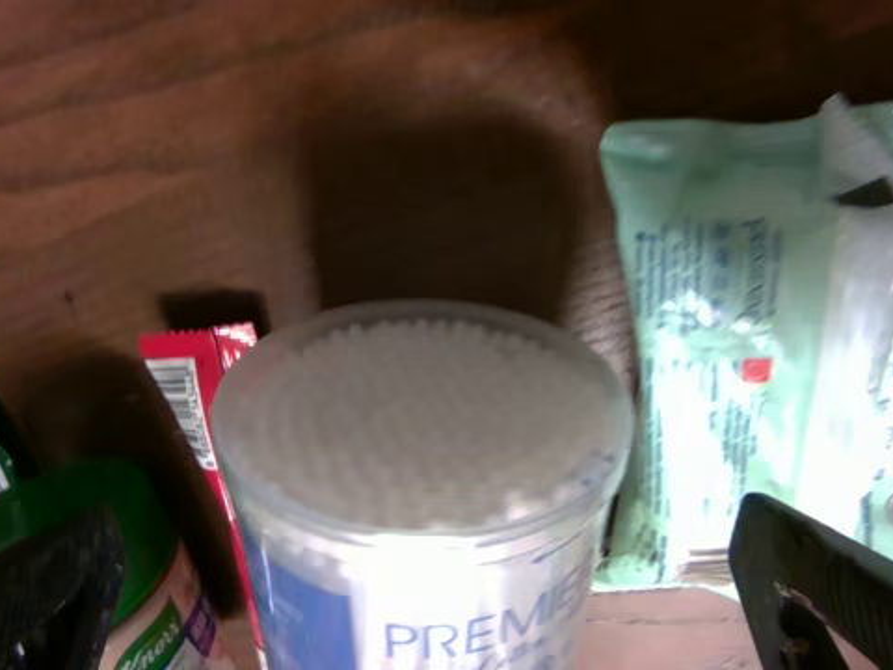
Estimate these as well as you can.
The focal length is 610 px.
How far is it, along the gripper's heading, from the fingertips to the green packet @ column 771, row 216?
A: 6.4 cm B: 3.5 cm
B
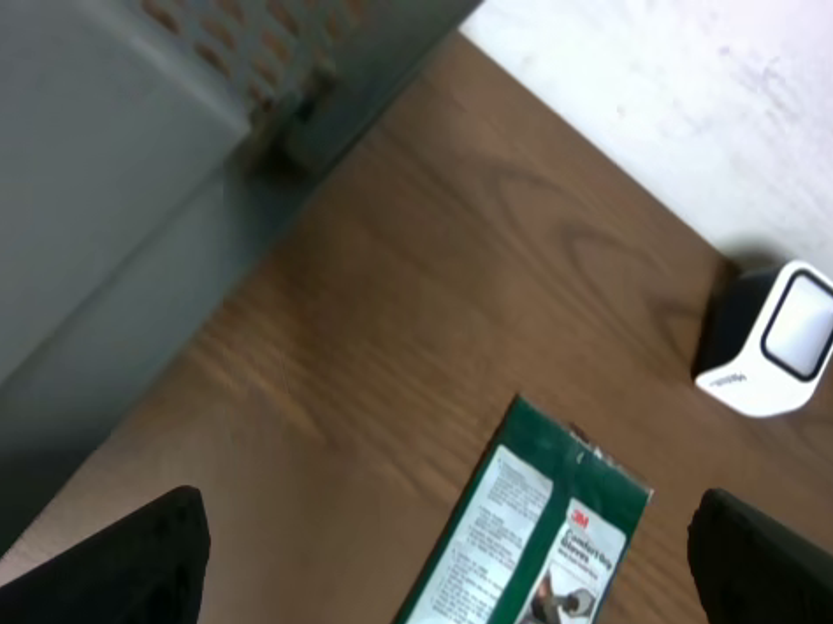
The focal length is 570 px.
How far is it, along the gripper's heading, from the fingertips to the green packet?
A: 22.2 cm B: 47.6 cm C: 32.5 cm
A
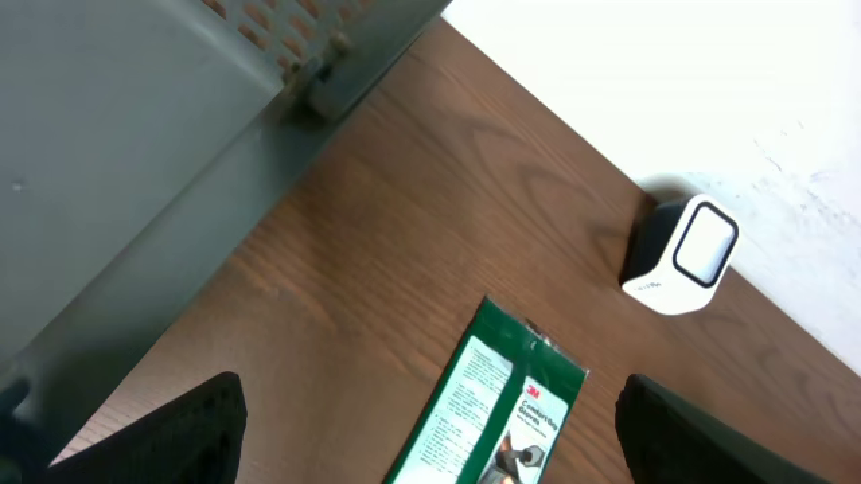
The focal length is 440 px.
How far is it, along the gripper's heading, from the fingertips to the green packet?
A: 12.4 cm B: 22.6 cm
B
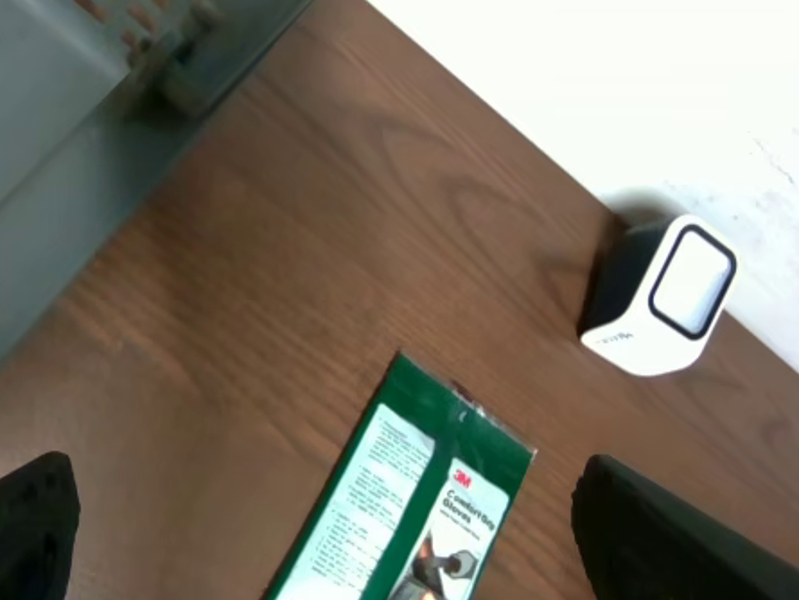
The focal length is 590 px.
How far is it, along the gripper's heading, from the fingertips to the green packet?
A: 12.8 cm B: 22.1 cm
B
